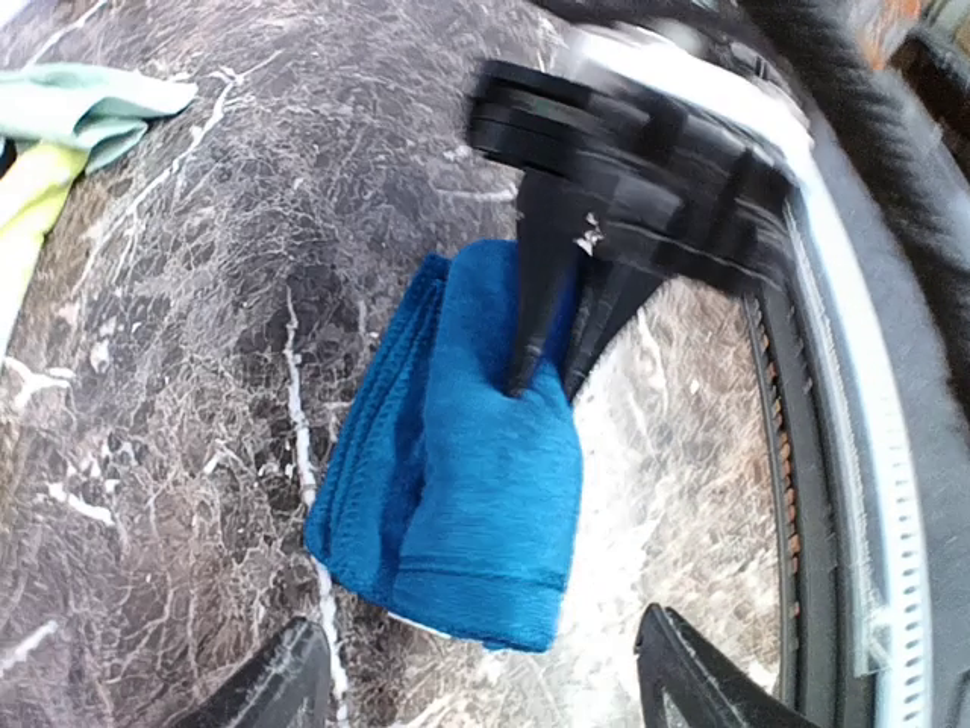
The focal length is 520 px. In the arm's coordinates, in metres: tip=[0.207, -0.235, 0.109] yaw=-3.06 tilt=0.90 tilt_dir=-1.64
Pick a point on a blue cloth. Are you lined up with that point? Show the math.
Blue cloth: pixel (446, 508)
Where the gripper would land if it went straight down: (453, 632)
Gap right in the picture ≈ -0.002 m
Gap up in the picture ≈ 0.037 m
Picture right, in the arm's axes = (cos(yaw), sin(yaw)) = (cos(-3.06), sin(-3.06)) = (-0.997, -0.082)
Picture up, in the arm's axes = (-sin(yaw), cos(yaw)) = (0.082, -0.997)
Move = gap right × picture right + gap up × picture up = -0.002 × (-0.997, -0.082) + 0.037 × (0.082, -0.997) = (0.005, -0.037) m
Goal = tip + move = (0.207, -0.235) + (0.005, -0.037) = (0.212, -0.272) m
Length of the move = √(0.005² + (-0.037)²) = 0.037 m
Lined up (within 0.02 m)? 0.037 ≥ 0.02, so no
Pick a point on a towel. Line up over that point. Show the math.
Towel: pixel (93, 109)
Where the gripper would land if it went straight down: (453, 632)
Gap right in the picture ≈ -0.210 m
Gap up in the picture ≈ 0.239 m
Picture right, in the arm's axes = (cos(yaw), sin(yaw)) = (cos(-3.06), sin(-3.06)) = (-0.997, -0.082)
Picture up, in the arm's axes = (-sin(yaw), cos(yaw)) = (0.082, -0.997)
Move = gap right × picture right + gap up × picture up = -0.210 × (-0.997, -0.082) + 0.239 × (0.082, -0.997) = (0.229, -0.221) m
Goal = tip + move = (0.207, -0.235) + (0.229, -0.221) = (0.436, -0.456) m
Length of the move = √(0.229² + (-0.221)²) = 0.318 m
Already lined up (within 0.02 m)? 0.318 ≥ 0.02, so no
